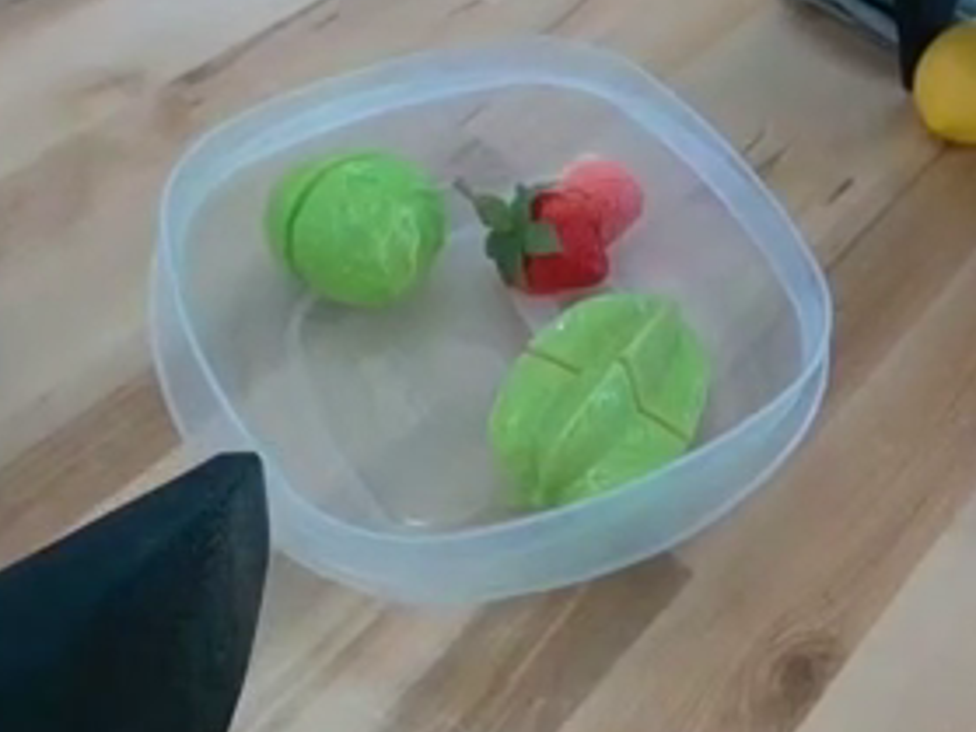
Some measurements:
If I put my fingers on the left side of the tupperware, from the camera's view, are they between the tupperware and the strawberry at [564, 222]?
Yes
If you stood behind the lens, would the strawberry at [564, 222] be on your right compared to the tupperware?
No
